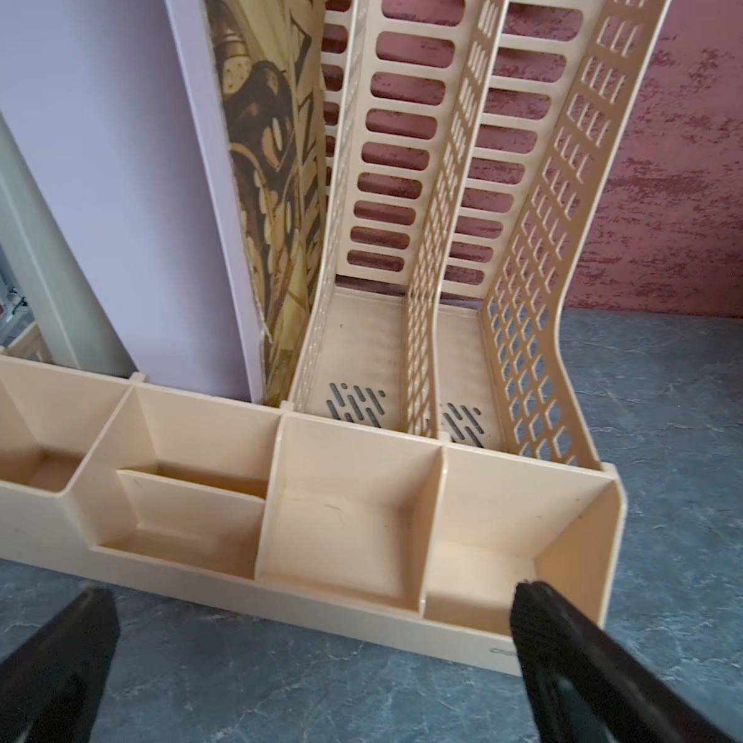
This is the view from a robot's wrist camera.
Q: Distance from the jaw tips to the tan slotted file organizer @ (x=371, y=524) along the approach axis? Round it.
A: 11 cm
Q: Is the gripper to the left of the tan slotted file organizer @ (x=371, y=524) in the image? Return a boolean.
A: True
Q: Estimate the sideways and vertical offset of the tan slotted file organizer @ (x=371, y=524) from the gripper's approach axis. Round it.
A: Right 3 cm, then down 9 cm
